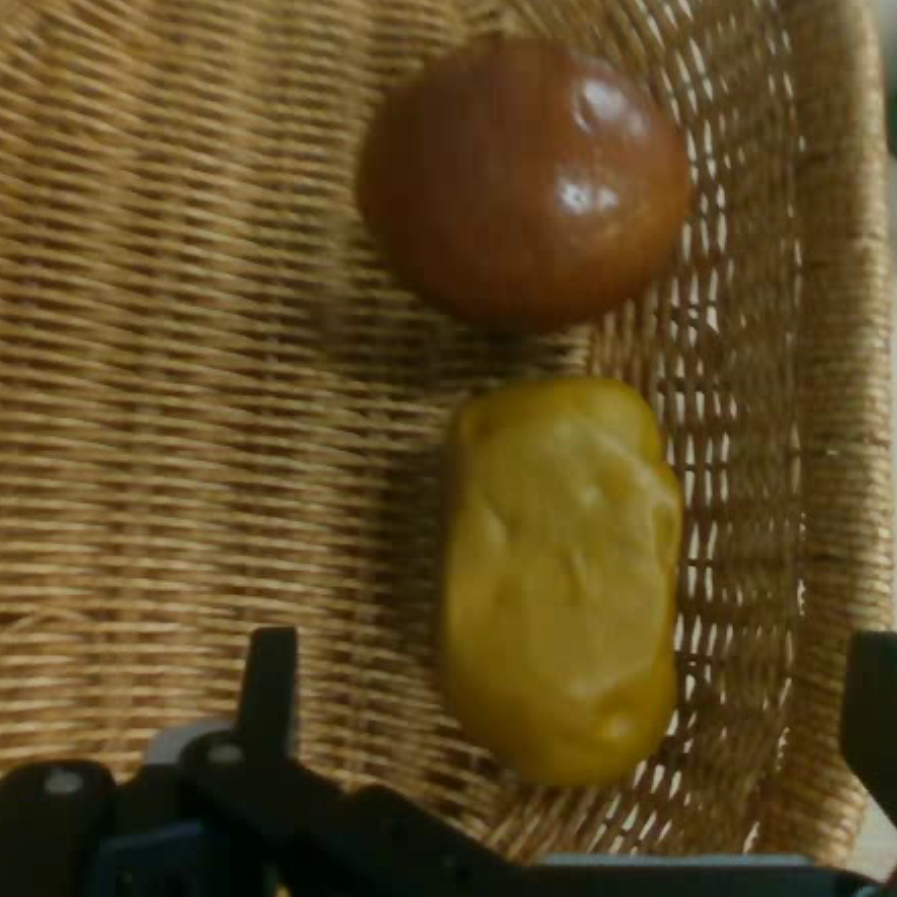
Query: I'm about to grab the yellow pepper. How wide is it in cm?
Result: about 5.0 cm
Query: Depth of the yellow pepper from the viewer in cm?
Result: about 26.2 cm
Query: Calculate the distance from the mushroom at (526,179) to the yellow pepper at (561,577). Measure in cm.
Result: about 8.7 cm
